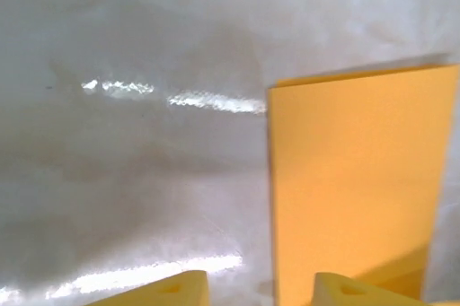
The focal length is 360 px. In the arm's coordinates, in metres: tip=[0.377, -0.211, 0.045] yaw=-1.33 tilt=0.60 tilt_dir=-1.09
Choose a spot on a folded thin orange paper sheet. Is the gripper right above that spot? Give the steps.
Folded thin orange paper sheet: at (358, 183)
Spot straight below the gripper: (212, 239)
Error right in the image ~ 0.066 m
Error up in the image ~ 0.006 m
Image right, in the arm's axes = (cos(yaw), sin(yaw)) = (cos(-1.33), sin(-1.33)) = (0.238, -0.971)
Image up, in the arm's axes = (-sin(yaw), cos(yaw)) = (0.971, 0.238)
Move = error right * image right + error up * image up = 0.066 * (0.238, -0.971) + 0.006 * (0.971, 0.238) = (0.022, -0.063) m
Target = tip + move = (0.377, -0.211) + (0.022, -0.063) = (0.399, -0.274) m
Distance to move = sqrt(0.022**2 + (-0.063)**2) = 0.067 m
Lined up (within 0.02 m)? 0.067 >= 0.02, so no
